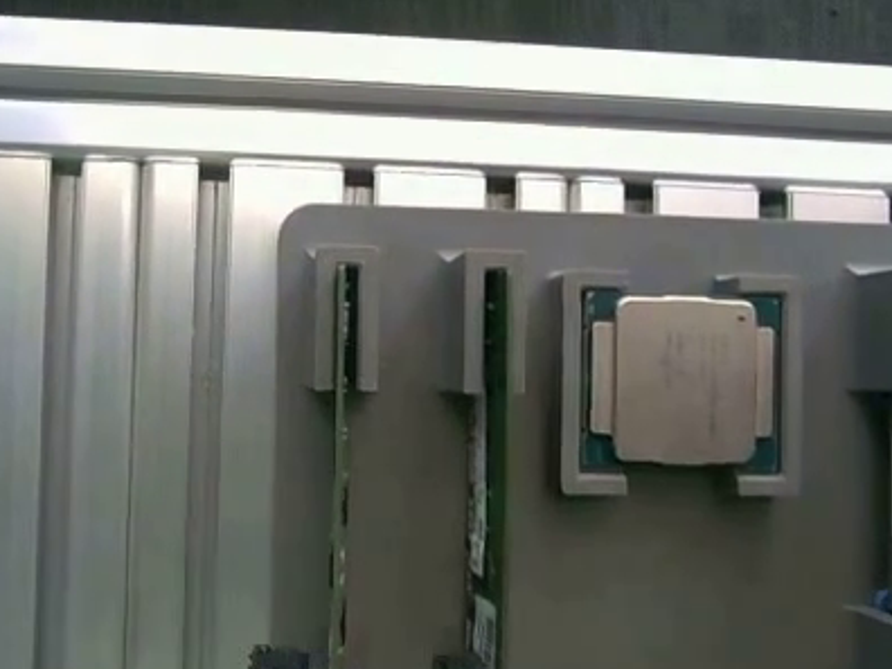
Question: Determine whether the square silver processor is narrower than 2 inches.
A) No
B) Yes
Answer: B

